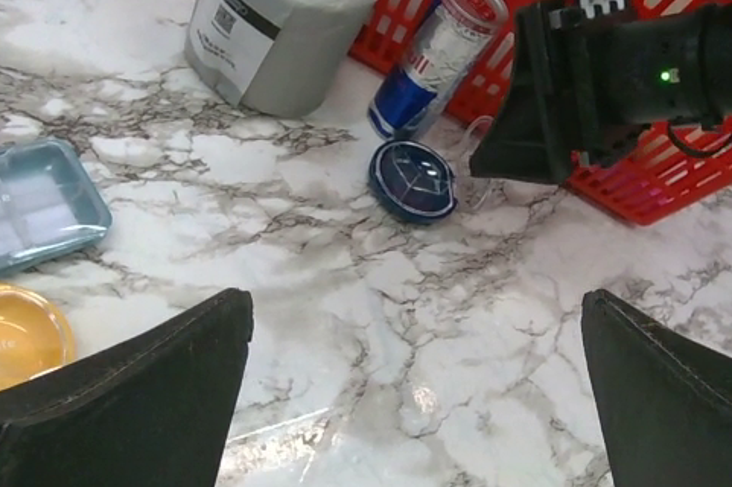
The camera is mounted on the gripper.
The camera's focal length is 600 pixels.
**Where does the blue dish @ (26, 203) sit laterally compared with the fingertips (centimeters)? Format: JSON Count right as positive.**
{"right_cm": -21.5}

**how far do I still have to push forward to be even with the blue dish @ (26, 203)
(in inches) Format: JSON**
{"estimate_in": 5.2}

